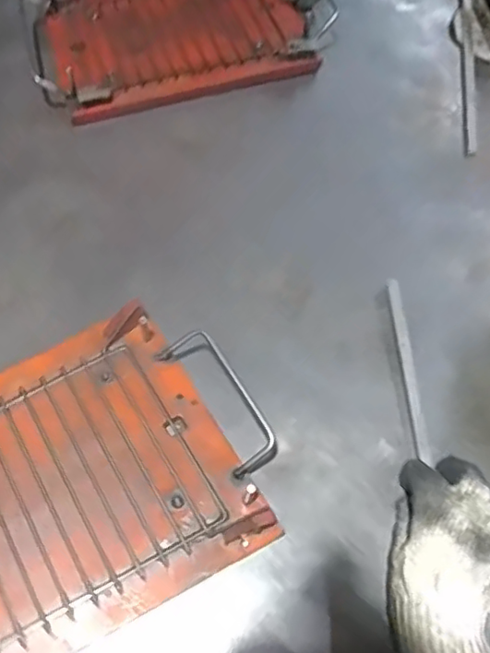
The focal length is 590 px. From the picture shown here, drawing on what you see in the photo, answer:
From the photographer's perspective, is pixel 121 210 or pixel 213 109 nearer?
pixel 121 210

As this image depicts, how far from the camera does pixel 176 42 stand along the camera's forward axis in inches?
31.30

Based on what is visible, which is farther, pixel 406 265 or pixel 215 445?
pixel 406 265

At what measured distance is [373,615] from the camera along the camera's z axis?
434 millimetres

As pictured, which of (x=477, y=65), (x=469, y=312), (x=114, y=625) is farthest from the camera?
(x=477, y=65)

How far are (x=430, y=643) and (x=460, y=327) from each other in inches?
11.65

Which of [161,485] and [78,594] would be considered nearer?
[78,594]

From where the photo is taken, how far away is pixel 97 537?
0.439 meters

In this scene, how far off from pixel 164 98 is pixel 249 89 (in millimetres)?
100

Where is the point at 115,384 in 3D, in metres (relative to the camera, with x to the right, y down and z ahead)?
(-0.115, 0.052, 0.512)

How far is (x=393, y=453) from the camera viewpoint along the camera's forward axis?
504mm

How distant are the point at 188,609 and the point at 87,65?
64.6cm

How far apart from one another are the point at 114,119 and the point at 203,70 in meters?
0.126

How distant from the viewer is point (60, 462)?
46.5cm

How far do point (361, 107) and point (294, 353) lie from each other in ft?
1.075

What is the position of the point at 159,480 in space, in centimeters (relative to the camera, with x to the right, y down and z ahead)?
(-7.0, 12.7, 46.8)

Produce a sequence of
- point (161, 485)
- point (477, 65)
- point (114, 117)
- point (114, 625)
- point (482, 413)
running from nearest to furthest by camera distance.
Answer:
point (114, 625)
point (161, 485)
point (482, 413)
point (114, 117)
point (477, 65)

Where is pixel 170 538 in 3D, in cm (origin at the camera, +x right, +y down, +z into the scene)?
(-5.8, 16.7, 44.2)

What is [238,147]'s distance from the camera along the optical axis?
681 millimetres

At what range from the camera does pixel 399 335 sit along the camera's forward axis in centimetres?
56.2

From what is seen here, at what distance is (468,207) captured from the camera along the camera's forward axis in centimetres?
66.4

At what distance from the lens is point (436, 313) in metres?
0.591

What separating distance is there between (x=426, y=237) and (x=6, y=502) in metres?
0.475
